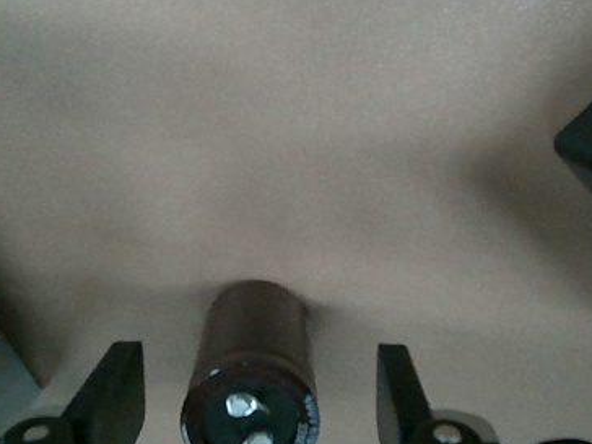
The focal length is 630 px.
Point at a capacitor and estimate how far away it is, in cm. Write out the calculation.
Position in the image: (251, 387)
Edges: (189, 382), (314, 382)
Size in the image = 314 − 189 = 125 px
Actual size ≈ 2.7 cm
Distance = focal length × actual size ÷ size in the image = 630 × 2.7 ÷ 125 = 13.6 cm
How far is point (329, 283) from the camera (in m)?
0.177
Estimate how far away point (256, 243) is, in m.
0.174
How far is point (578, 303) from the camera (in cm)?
18.0
